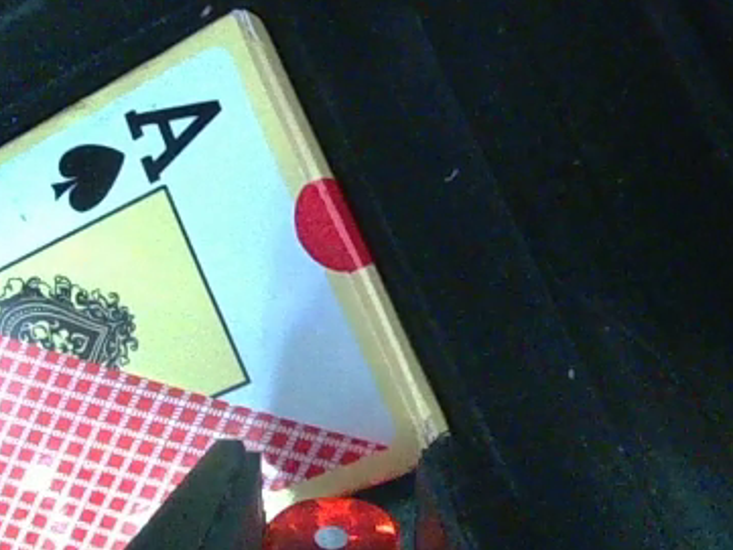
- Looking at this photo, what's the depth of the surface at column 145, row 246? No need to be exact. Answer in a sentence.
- The surface at column 145, row 246 sits 11 cm from the camera.
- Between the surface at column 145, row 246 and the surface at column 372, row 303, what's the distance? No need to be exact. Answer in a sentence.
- The 3D distance between the surface at column 145, row 246 and the surface at column 372, row 303 comes to 3 cm.
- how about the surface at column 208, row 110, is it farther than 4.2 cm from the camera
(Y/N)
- Y
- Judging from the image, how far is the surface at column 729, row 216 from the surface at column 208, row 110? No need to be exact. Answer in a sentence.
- The straight-line distance between the surface at column 729, row 216 and the surface at column 208, row 110 is 7 cm.
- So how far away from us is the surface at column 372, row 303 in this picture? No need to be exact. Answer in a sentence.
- The estimated depth of the surface at column 372, row 303 from the camera is 10 cm.
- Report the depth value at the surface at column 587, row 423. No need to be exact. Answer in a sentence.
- The depth of the surface at column 587, row 423 is 12 cm.
